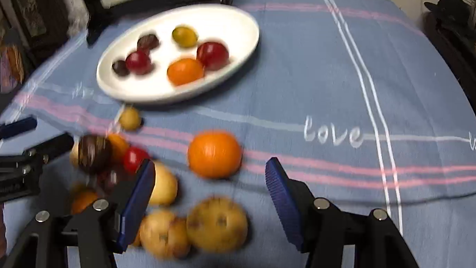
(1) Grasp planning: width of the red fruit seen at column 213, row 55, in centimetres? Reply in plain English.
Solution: The red fruit seen at column 213, row 55 measures 4.0 centimetres across.
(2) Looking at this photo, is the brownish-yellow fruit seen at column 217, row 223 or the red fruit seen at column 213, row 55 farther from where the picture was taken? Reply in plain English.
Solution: Between the brownish-yellow fruit seen at column 217, row 223 and the red fruit seen at column 213, row 55, the object deeper in the scene is the red fruit.
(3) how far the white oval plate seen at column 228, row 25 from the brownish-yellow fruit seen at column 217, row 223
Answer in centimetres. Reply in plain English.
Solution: The distance of the white oval plate seen at column 228, row 25 from the brownish-yellow fruit seen at column 217, row 223 is about 30.3 centimetres.
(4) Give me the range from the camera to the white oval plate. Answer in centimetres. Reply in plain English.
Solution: The z-distance from the camera to the white oval plate is 34.1 centimetres.
